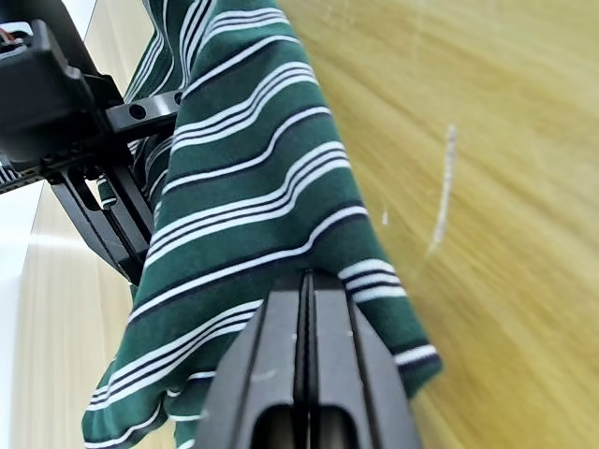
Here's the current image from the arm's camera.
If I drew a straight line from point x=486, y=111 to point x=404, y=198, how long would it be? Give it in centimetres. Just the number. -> 3.2
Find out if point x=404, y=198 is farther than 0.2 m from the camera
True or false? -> false
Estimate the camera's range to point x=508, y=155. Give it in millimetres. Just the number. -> 77
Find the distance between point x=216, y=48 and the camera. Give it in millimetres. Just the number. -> 119
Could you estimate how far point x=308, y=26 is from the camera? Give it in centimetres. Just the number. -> 13.0
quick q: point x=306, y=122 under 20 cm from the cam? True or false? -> true
